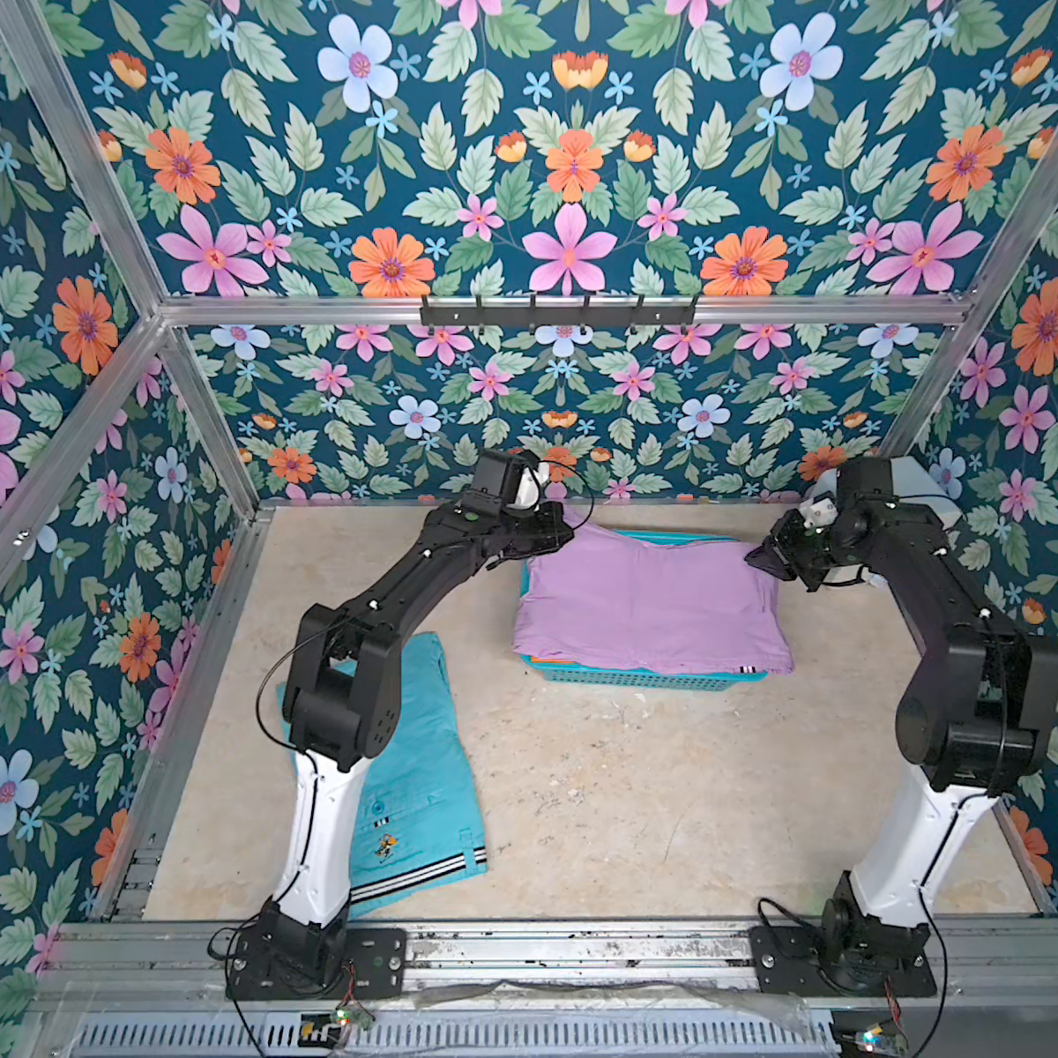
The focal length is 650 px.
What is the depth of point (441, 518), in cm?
73.7
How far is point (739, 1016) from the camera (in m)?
0.718
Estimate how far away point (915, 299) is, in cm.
95.4
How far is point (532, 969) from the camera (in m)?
0.760
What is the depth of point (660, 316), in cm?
93.9
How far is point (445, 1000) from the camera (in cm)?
72.8
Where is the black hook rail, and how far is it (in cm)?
(479, 316), 94.3 cm
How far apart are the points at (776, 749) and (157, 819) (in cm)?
86.8
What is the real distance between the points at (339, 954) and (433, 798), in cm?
21.2
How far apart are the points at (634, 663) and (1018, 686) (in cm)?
42.7
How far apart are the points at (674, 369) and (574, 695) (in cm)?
54.8
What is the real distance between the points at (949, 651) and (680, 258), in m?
0.644
